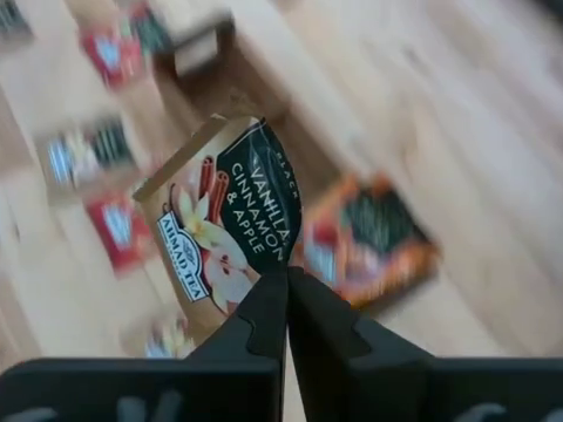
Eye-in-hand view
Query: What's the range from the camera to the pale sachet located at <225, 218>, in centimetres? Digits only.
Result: 12.0
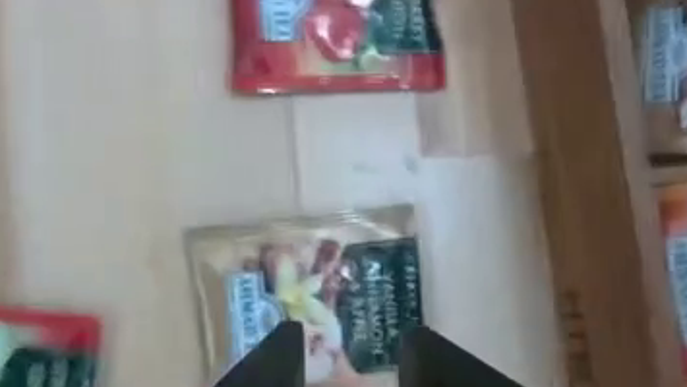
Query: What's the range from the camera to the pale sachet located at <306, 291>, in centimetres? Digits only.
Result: 20.5
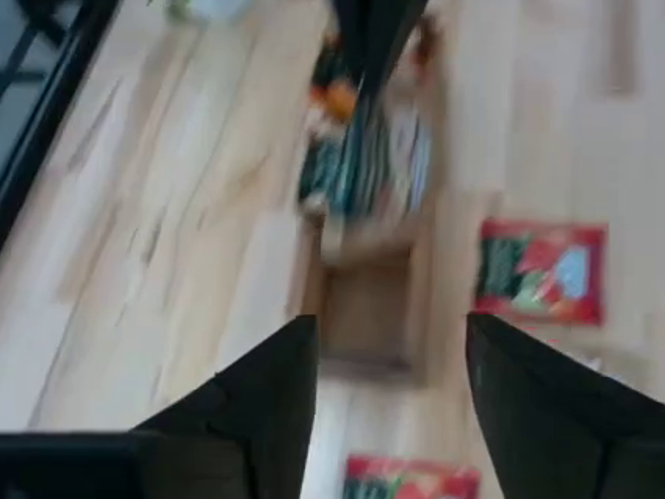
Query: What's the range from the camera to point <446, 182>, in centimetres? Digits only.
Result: 35.6
